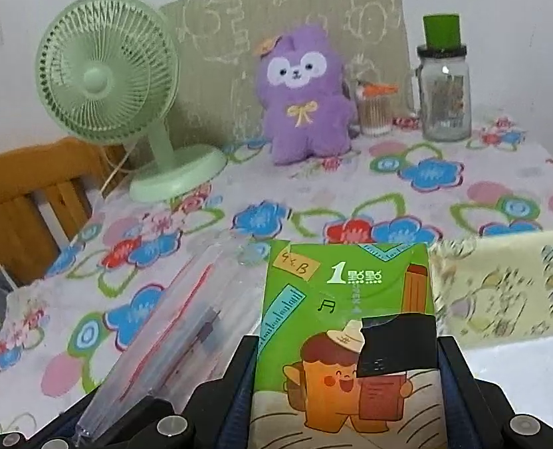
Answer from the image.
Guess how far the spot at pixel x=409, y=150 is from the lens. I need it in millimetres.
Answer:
The depth is 554 mm.
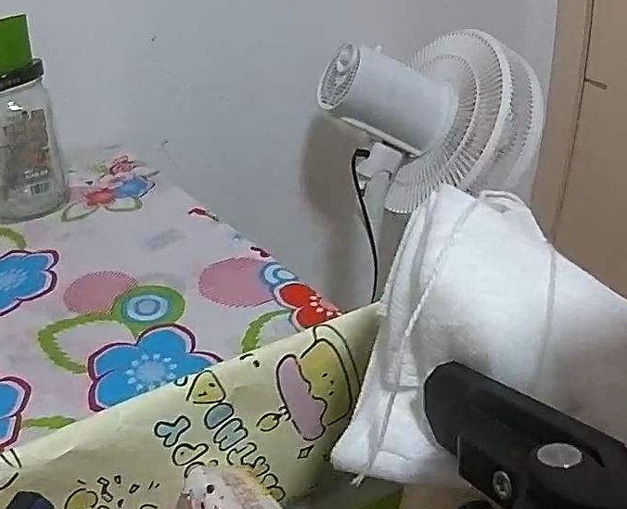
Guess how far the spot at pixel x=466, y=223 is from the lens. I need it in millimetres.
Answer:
The depth is 129 mm.
